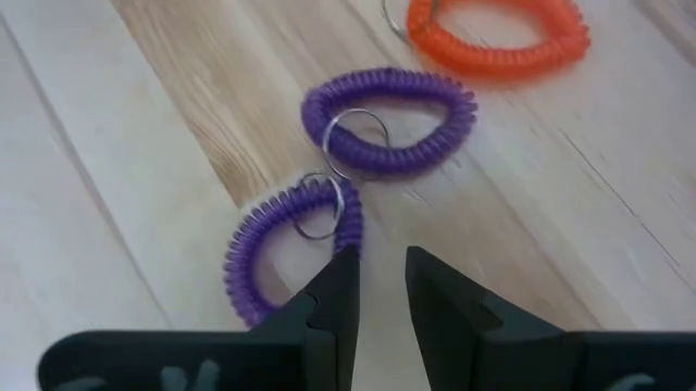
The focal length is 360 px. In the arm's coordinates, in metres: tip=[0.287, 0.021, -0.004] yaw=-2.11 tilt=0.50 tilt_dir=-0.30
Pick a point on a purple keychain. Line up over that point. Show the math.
Purple keychain: at (375, 159)
Spot straight below the gripper: (385, 256)
Gap right in the image ≈ -0.003 m
Gap up in the image ≈ 0.032 m
Image right, in the arm's axes = (cos(yaw), sin(yaw)) = (cos(-2.11), sin(-2.11)) = (-0.513, -0.858)
Image up, in the arm's axes = (-sin(yaw), cos(yaw)) = (0.858, -0.513)
Move = gap right × image right + gap up × image up = -0.003 × (-0.513, -0.858) + 0.032 × (0.858, -0.513) = (0.029, -0.014) m
Goal = tip + move = (0.287, 0.021) + (0.029, -0.014) = (0.316, 0.007) m
Distance to move = √(0.029² + (-0.014)²) = 0.032 m
Lined up before the move (within 0.02 m)? 0.032 ≥ 0.02, so no
